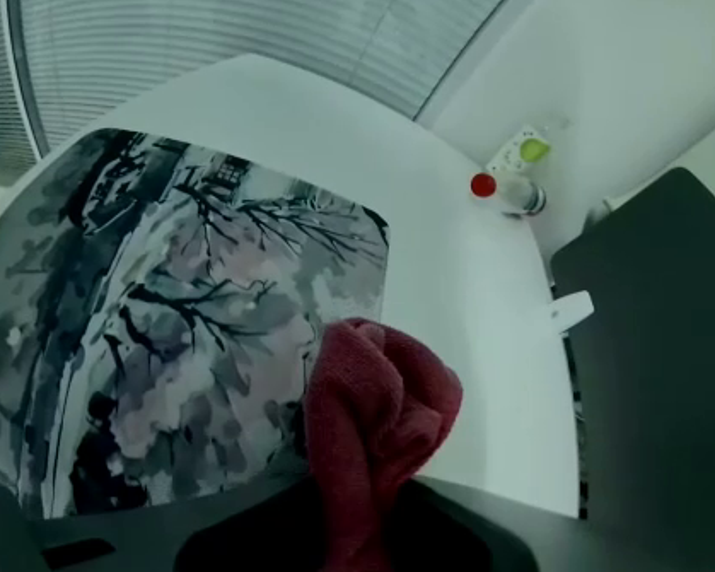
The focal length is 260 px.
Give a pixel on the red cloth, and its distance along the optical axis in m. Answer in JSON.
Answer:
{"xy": [372, 410], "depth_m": 0.079}

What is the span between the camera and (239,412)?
4.34 inches

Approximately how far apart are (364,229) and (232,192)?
0.107 m

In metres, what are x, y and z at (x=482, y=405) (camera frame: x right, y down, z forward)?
(0.097, 0.089, 0.172)

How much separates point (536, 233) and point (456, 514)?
0.648m

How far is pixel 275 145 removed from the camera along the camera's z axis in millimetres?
238

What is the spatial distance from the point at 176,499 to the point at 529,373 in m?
0.294

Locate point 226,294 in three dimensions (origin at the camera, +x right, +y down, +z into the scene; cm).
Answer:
(-7.5, 0.3, 14.1)

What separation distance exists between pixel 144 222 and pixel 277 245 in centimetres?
9.0

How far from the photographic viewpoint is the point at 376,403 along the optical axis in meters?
0.080

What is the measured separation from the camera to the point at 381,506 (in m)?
0.072

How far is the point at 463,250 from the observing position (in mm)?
273

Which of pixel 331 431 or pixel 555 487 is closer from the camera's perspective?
pixel 331 431

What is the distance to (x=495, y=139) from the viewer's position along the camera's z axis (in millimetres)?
456

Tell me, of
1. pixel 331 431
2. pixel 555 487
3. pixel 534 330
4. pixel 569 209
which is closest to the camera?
pixel 331 431

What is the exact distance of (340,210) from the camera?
0.220 meters

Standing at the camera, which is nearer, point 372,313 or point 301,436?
point 301,436

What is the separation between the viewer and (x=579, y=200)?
497mm
